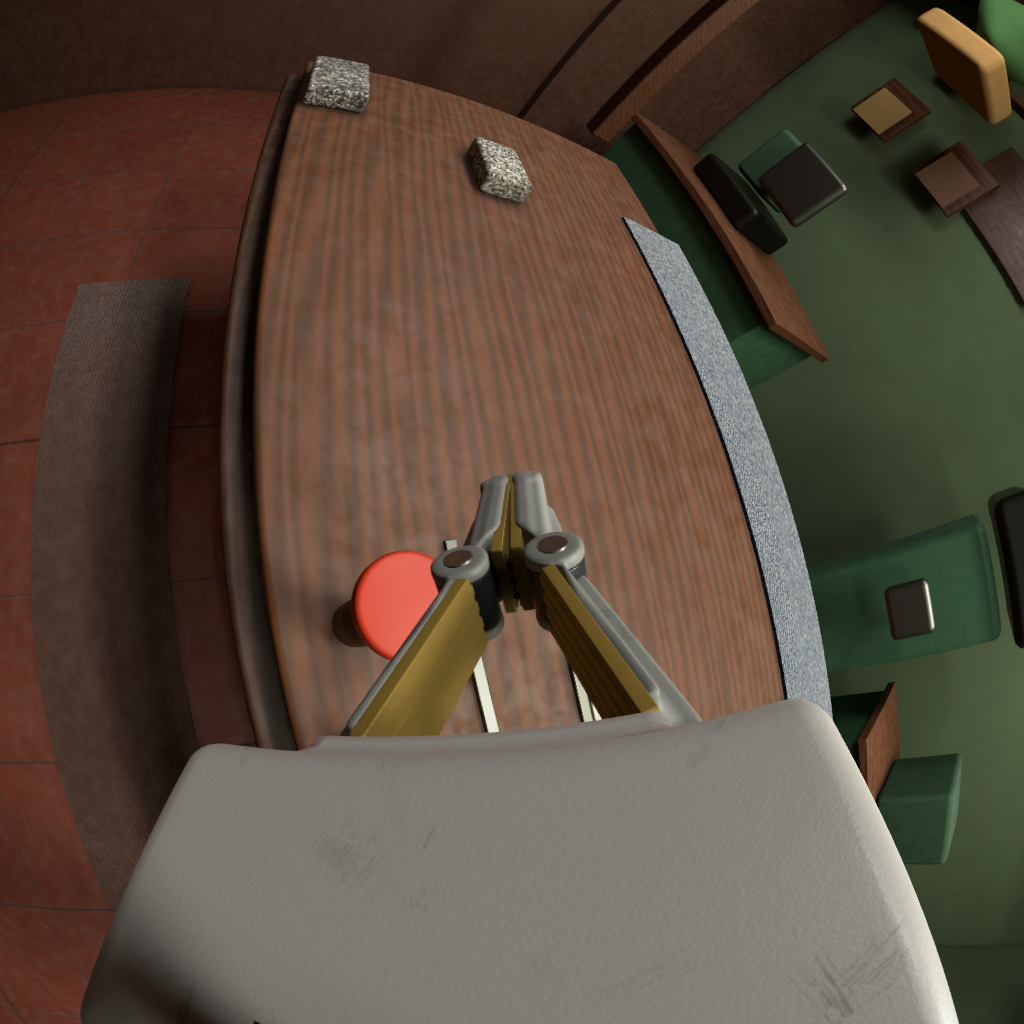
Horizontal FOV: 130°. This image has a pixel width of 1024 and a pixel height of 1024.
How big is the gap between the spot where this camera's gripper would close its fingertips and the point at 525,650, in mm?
348

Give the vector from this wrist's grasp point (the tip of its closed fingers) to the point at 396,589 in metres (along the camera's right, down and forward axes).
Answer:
(-0.069, 0.043, 0.083)

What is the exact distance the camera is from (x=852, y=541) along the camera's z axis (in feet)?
7.261

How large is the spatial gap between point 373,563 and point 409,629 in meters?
0.044

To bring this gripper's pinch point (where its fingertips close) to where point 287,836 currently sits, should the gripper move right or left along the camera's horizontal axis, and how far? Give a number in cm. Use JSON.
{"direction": "left", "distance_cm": 2.8}

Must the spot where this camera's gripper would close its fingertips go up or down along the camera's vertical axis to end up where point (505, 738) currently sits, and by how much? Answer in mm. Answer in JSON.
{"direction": "down", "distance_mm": 29}

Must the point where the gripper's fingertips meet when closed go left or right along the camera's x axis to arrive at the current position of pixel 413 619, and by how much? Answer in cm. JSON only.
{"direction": "left", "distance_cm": 5.9}

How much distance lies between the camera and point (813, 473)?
7.925 ft

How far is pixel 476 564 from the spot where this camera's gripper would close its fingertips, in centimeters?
5.3

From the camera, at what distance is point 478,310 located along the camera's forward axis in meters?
0.604

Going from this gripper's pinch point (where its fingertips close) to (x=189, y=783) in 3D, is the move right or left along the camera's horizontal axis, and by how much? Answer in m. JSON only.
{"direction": "left", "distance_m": 0.049}

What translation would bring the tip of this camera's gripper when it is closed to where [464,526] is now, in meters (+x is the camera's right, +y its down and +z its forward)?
(-0.053, 0.014, 0.320)

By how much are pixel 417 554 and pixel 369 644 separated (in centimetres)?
6.2

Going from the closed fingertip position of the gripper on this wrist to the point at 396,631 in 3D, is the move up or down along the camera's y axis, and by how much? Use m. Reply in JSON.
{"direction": "down", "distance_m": 0.066}

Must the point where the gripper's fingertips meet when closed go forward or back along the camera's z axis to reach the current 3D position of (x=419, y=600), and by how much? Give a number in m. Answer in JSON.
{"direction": "forward", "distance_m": 0.088}

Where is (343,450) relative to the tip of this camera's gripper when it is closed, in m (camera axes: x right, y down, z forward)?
(-0.176, -0.066, 0.272)

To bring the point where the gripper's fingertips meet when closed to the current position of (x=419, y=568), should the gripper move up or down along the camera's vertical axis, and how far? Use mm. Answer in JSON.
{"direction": "down", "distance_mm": 32}

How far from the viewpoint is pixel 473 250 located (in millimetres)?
642

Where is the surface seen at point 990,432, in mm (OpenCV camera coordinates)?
(2549, -424, 1411)

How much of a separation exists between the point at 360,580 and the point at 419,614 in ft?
0.131
